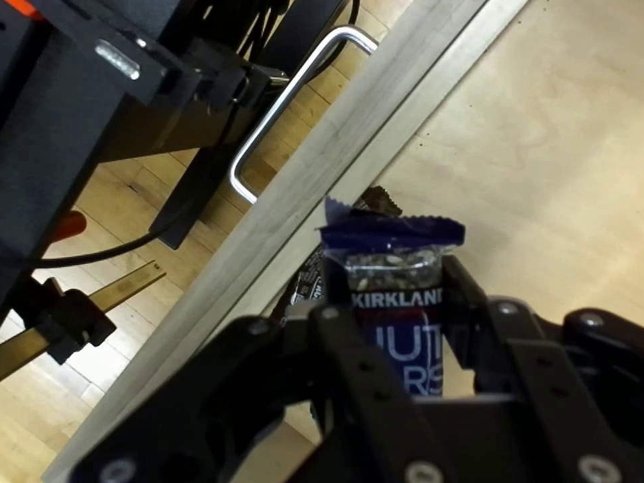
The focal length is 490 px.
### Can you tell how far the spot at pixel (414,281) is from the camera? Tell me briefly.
Approximately 0.153 metres.

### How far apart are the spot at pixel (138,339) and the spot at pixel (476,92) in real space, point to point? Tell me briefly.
It comes to 1.049 metres.

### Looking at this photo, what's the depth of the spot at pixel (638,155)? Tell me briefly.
Roughly 0.283 metres.

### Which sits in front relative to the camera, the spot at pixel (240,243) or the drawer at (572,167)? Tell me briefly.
Should be the spot at pixel (240,243).

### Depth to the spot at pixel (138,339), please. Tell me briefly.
The camera is 1.137 metres from the spot at pixel (138,339).

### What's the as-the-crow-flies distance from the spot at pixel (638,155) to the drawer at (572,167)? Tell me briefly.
Estimated: 0.035 metres.

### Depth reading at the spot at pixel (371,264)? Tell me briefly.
I'd estimate 0.152 metres.

